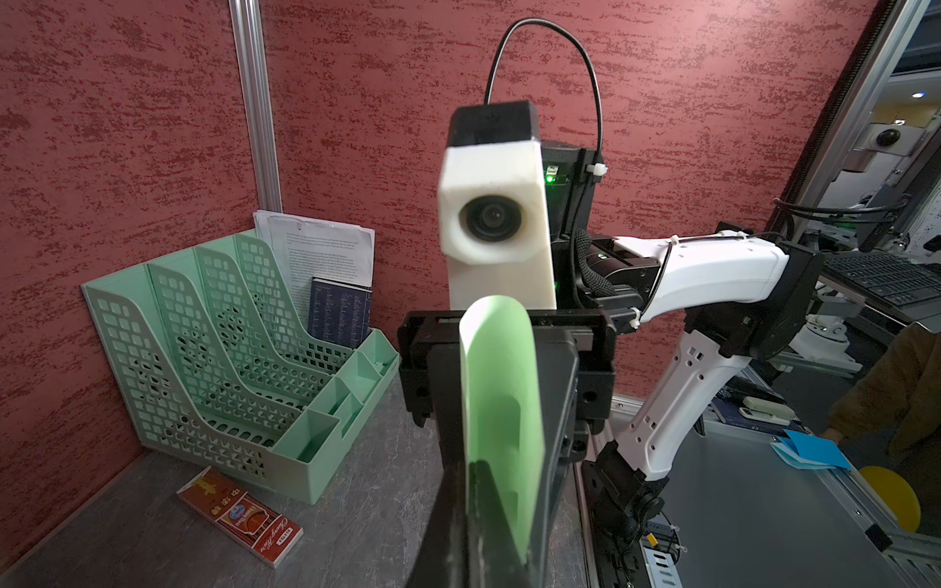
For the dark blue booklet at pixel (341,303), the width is 5 inches.
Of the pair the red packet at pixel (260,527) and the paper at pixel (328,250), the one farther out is the paper.
